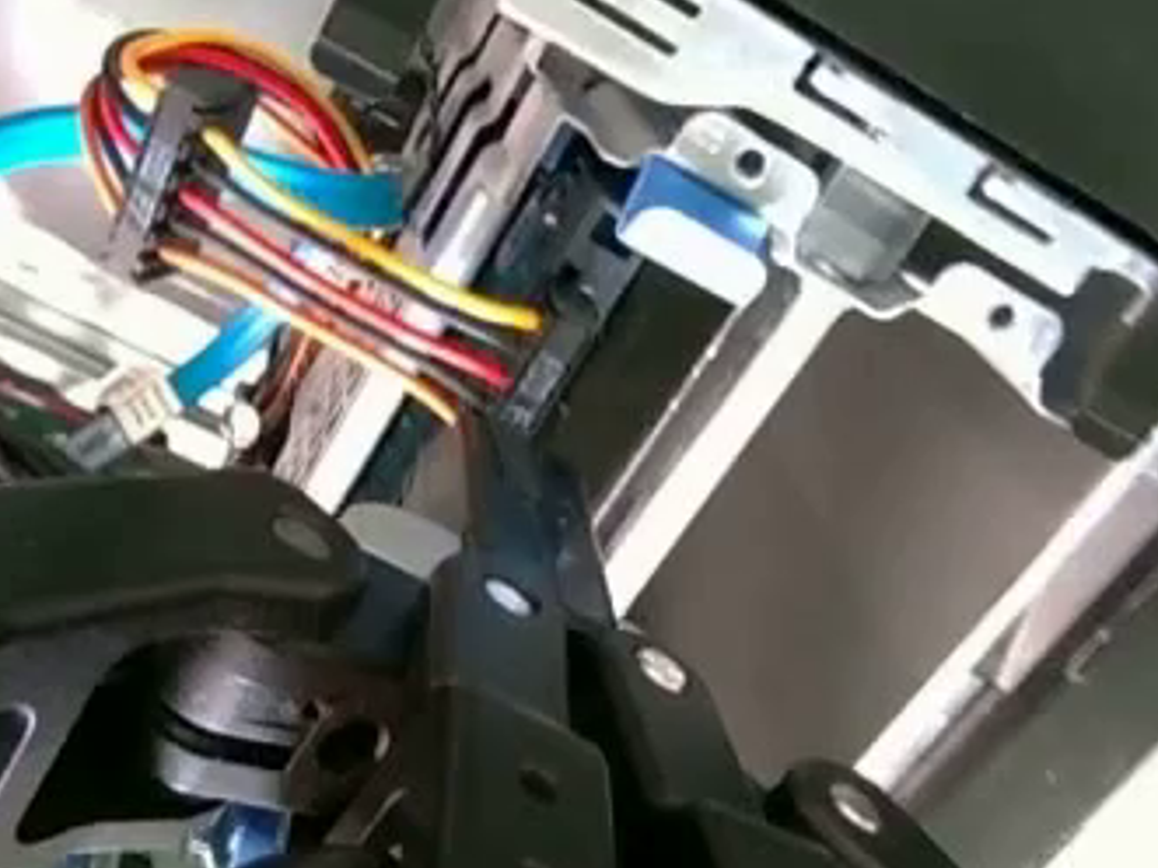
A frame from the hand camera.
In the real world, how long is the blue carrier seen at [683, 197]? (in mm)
close to 18 mm

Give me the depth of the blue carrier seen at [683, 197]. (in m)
Maybe 0.153 m.

